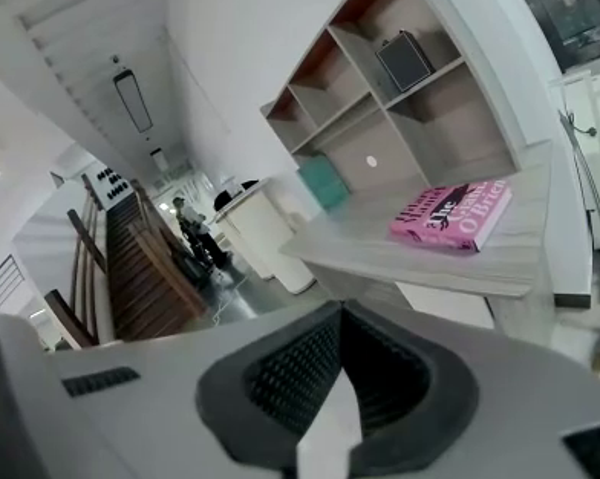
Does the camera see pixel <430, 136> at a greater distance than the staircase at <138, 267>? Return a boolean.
False

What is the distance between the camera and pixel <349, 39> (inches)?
Around 18.2 in.

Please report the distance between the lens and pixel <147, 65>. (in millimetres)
Around 1890 mm.

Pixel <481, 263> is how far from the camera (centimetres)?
Around 28.6 cm.

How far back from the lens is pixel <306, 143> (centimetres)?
Around 97.6 cm.

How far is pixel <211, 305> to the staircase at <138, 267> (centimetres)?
Around 165.5 cm.

